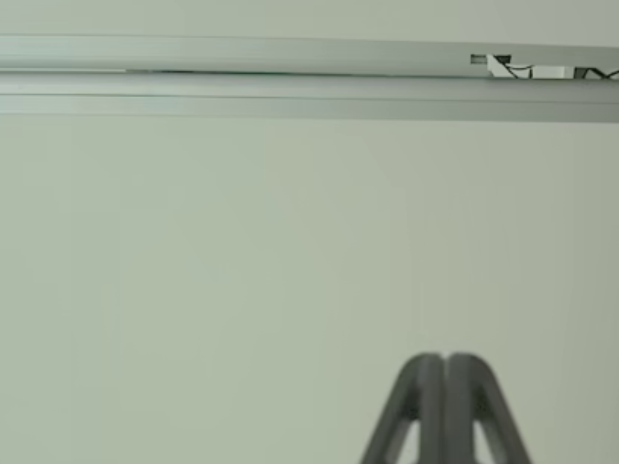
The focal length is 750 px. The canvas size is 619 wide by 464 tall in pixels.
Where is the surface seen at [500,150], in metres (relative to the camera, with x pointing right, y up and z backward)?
(0.177, 0.078, -0.686)

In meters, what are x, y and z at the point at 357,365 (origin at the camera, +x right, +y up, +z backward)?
(0.054, -0.150, -0.840)

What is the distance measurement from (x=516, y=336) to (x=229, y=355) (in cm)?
32.8

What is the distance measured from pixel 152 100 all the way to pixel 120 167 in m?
0.079

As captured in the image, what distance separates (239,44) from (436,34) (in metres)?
0.174

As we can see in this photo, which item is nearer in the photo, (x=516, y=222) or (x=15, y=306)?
(x=516, y=222)

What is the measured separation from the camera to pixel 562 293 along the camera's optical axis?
0.741 metres

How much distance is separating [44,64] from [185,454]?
1.588 feet

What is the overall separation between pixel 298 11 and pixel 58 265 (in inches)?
15.20

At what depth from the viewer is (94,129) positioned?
2.515 ft

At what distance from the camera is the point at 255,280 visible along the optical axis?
31.99 inches

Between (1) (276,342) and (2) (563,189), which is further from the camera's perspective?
(1) (276,342)

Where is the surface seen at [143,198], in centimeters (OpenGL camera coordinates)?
(-16.1, 3.1, -79.3)

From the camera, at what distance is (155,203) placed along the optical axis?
791mm

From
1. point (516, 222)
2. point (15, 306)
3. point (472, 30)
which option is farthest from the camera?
point (15, 306)

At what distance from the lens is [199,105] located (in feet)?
2.405

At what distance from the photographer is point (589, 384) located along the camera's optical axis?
78.8cm

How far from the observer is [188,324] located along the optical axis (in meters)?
0.859

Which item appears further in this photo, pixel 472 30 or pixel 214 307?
pixel 214 307

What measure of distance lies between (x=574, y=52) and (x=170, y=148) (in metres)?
0.385

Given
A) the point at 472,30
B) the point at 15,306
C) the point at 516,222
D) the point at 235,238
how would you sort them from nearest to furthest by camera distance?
the point at 472,30 → the point at 516,222 → the point at 235,238 → the point at 15,306

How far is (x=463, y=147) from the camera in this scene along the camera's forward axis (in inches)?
27.26

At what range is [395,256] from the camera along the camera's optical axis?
2.499 ft
